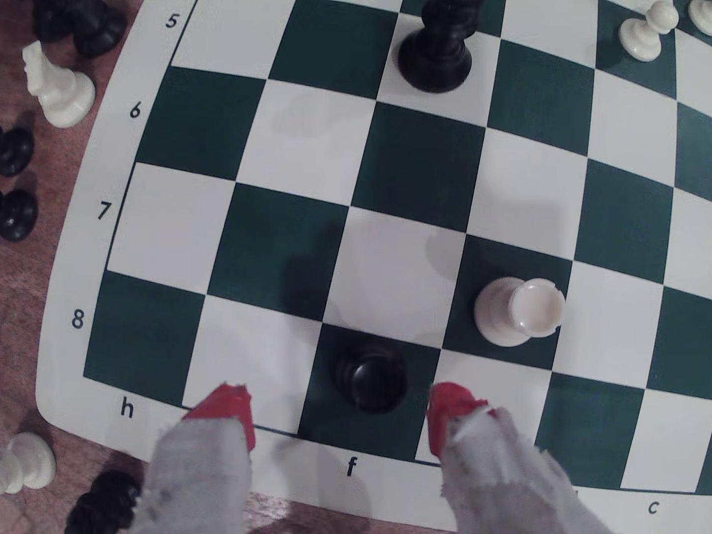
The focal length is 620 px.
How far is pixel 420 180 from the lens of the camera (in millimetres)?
191

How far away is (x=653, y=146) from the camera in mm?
196

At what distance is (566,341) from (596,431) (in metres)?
0.033

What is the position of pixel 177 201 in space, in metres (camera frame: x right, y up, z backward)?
(-0.058, 0.021, -0.189)

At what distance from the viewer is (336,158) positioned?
191 mm

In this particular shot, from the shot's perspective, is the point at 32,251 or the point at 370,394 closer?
the point at 370,394

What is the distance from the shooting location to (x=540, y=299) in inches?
6.13

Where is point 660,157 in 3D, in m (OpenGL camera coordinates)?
(0.111, 0.041, -0.195)

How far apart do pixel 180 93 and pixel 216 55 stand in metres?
0.019

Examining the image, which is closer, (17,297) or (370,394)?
(370,394)

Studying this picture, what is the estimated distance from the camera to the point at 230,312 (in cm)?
18.6

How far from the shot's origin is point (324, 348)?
7.29 inches

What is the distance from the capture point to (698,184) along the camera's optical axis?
0.195m

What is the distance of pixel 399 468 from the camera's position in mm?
182

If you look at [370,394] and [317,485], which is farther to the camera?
[317,485]

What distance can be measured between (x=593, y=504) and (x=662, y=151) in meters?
0.130

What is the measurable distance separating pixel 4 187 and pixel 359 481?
165mm

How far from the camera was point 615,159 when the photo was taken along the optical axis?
19.4 centimetres

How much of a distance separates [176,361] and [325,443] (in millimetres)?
53

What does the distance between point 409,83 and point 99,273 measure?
120 mm

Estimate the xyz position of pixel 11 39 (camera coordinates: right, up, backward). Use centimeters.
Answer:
(-14.6, 9.7, -19.7)
